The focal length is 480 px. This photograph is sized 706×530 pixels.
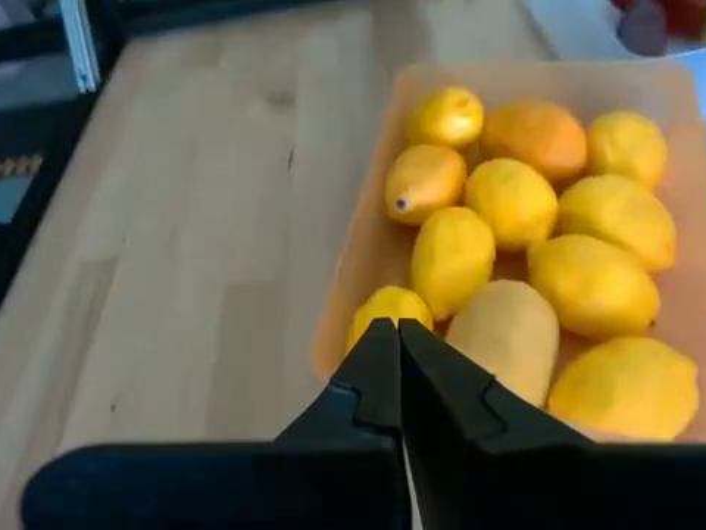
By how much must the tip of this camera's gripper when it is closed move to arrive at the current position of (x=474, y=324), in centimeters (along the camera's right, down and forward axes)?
(5.3, 1.2, 13.5)

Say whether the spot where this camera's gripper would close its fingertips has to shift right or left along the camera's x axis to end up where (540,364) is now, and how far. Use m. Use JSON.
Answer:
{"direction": "right", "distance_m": 0.078}

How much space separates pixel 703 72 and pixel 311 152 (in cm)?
29.5

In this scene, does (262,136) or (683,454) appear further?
(262,136)

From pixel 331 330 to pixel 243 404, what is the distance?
7.0cm

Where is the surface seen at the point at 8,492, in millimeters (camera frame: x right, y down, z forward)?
(-205, 135, 279)

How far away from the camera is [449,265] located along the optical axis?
27.0cm

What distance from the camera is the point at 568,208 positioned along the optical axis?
28.9 centimetres

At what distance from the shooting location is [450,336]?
251 mm

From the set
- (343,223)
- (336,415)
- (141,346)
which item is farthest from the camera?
(343,223)

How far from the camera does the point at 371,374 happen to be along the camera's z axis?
77 millimetres

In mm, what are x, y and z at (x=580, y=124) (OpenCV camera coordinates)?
(154, -95, 325)

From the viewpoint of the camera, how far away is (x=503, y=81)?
1.114ft

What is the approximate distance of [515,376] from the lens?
0.22m

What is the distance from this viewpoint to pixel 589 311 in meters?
0.25

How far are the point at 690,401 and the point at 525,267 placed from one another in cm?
10.9

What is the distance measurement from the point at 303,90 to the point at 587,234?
1.034ft

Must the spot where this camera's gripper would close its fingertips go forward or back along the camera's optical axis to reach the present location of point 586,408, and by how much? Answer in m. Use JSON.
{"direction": "forward", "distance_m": 0.107}

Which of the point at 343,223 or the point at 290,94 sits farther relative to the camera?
the point at 290,94

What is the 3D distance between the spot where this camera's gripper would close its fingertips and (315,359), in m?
0.20

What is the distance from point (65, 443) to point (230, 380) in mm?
108

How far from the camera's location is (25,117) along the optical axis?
542 millimetres

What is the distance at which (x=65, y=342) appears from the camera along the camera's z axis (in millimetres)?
338

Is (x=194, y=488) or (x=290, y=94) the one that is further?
(x=290, y=94)

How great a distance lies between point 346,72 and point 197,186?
194 millimetres

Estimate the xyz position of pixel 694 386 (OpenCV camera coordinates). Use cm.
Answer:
(15.4, 5.5, 21.6)

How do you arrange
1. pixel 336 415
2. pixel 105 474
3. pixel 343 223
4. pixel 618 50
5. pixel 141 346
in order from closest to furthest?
pixel 105 474, pixel 336 415, pixel 141 346, pixel 343 223, pixel 618 50
